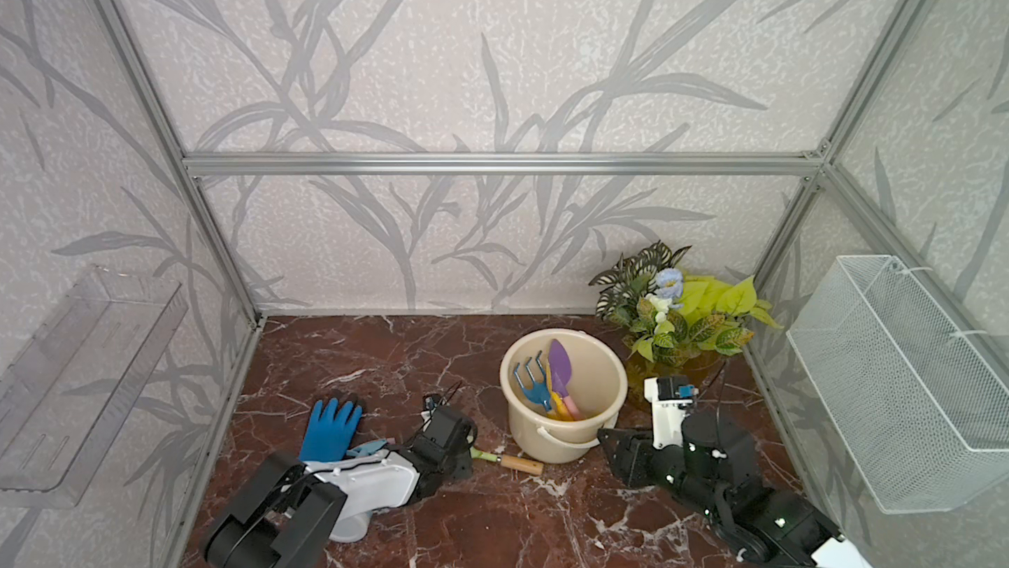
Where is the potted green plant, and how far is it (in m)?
(675, 319), 0.922 m
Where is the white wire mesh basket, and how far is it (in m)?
(935, 432), 0.615 m
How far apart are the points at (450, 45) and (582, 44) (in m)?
0.21
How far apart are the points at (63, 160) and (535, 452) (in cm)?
86.3
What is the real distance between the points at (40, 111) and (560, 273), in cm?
93.6
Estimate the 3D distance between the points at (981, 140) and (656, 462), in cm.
62.7
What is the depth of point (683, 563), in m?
0.86
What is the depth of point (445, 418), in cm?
74.7
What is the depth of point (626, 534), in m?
0.89
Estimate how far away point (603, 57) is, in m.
0.85
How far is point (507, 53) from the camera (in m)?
0.84
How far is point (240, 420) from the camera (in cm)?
104.8
